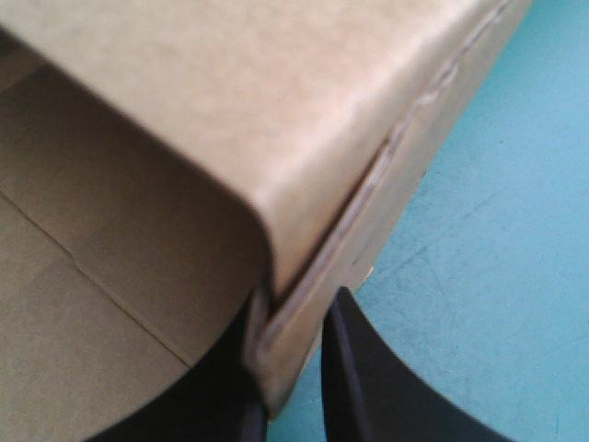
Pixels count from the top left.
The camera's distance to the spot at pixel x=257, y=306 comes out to 104 millimeters.
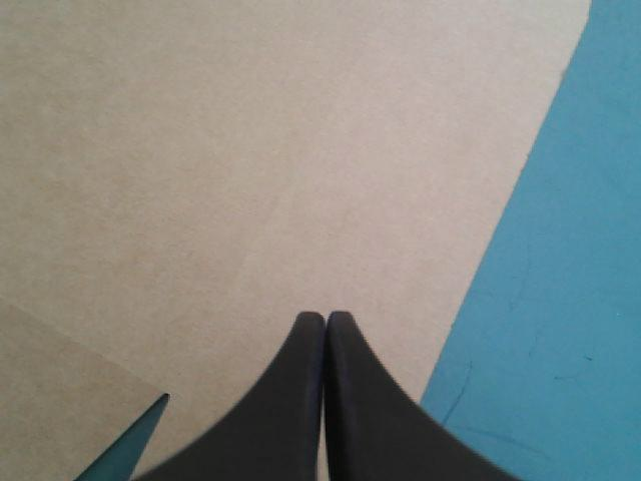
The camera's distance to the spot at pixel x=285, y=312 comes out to 228 millimeters.
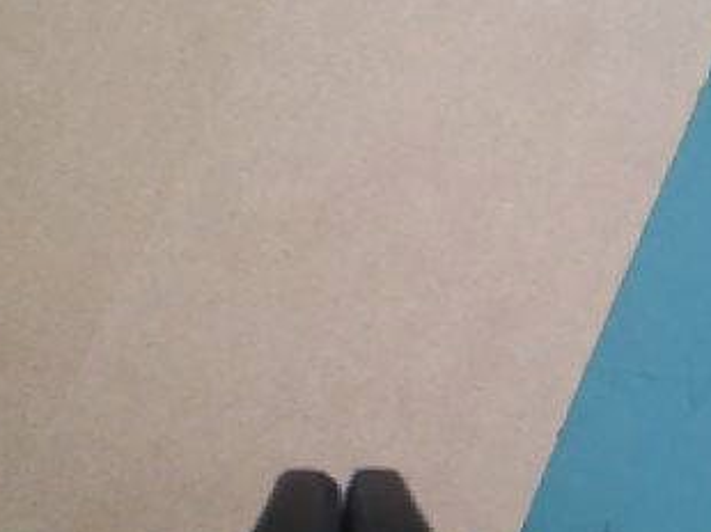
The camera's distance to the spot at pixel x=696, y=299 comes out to 256 millimeters.
